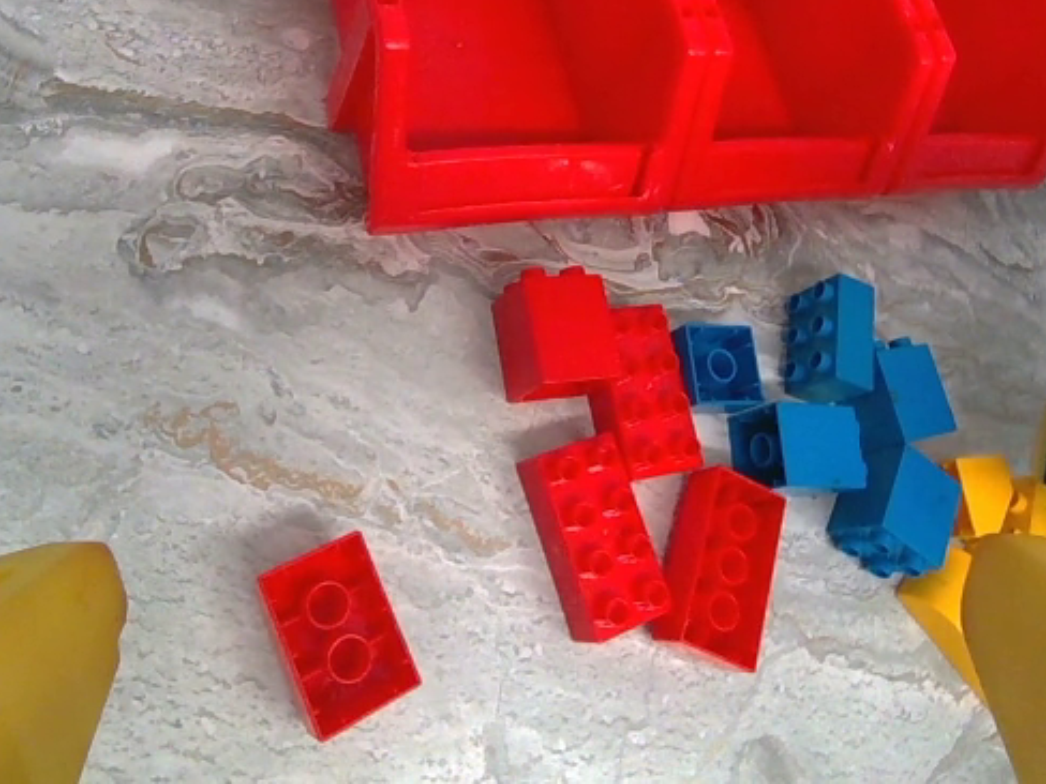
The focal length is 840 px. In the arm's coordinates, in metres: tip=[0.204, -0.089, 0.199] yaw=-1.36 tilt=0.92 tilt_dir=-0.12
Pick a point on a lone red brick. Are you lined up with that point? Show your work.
Lone red brick: pixel (341, 637)
Spot straight below the gripper: (298, 614)
Error right in the picture ≈ 0.012 m
Error up in the picture ≈ -0.006 m
Picture right, in the arm's axes = (cos(yaw), sin(yaw)) = (cos(-1.36), sin(-1.36)) = (0.209, -0.978)
Picture up, in the arm's axes = (-sin(yaw), cos(yaw)) = (0.978, 0.209)
Move = error right × picture right + error up × picture up = 0.012 × (0.209, -0.978) + (-0.006) × (0.978, 0.209) = (-0.003, -0.013) m
Goal = tip + move = (0.204, -0.089) + (-0.003, -0.013) = (0.201, -0.102) m
Distance to move = √((-0.003)² + (-0.013)²) = 0.013 m
Lined up (within 0.02 m)? 0.013 < 0.02, so yes
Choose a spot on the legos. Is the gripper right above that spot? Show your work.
Legos: pixel (590, 540)
Spot straight below the gripper: (298, 614)
Error right in the picture ≈ 0.093 m
Error up in the picture ≈ 0.025 m
Picture right, in the arm's axes = (cos(yaw), sin(yaw)) = (cos(-1.36), sin(-1.36)) = (0.209, -0.978)
Picture up, in the arm's axes = (-sin(yaw), cos(yaw)) = (0.978, 0.209)
Move = error right × picture right + error up × picture up = 0.093 × (0.209, -0.978) + 0.025 × (0.978, 0.209) = (0.044, -0.086) m
Goal = tip + move = (0.204, -0.089) + (0.044, -0.086) = (0.248, -0.175) m
Distance to move = √(0.044² + (-0.086)²) = 0.097 m
Lined up (within 0.02 m)? 0.097 ≥ 0.02, so no
